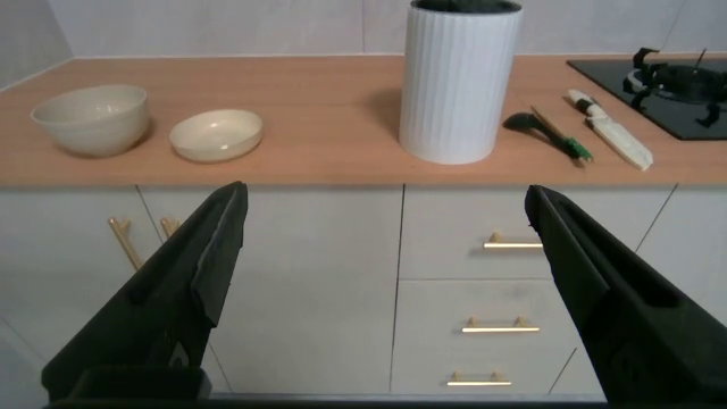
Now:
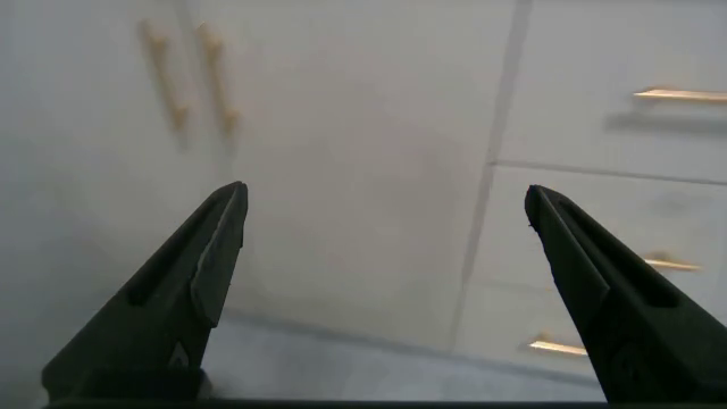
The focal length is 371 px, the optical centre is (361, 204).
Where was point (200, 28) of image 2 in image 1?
[167, 219]
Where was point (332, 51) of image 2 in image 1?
[274, 227]
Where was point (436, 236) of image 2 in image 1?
[369, 323]
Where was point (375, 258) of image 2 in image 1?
[325, 339]
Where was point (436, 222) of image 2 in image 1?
[368, 315]
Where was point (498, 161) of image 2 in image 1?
[401, 278]
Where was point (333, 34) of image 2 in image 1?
[274, 218]
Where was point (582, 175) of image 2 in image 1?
[462, 281]
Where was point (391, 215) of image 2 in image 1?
[333, 314]
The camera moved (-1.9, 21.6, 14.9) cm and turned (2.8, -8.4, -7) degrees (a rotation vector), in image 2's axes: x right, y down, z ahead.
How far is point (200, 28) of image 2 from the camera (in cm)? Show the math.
In image 1: (167, 219)
Lens distortion: small
Corrected for the turn = (167, 219) rotated by (-2.8, 8.4, 7) degrees = (230, 217)
Shift in y = 217 - 28 = 189 px
Pixels from centre = 217 - 204 = 13 px
Depth = (focal length · move down - pixels from centre · move ahead) / shift = (371 · 21.6 - 13 · 14.9) / 189 = (8013.6 - 193.7) / 189 = 7819.9 / 189 = 41.4 cm
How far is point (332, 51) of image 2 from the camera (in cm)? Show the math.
In image 1: (274, 227)
Lens distortion: small
Corrected for the turn = (274, 227) rotated by (-2.8, 8.4, 7) degrees = (326, 237)
Shift in y = 237 - 51 = 186 px
Pixels from centre = 237 - 204 = 33 px
Depth = (focal length · move down - pixels from centre · move ahead) / shift = (371 · 21.6 - 33 · 14.9) / 186 = (8013.6 - 491.7) / 186 = 7521.9 / 186 = 40.4 cm
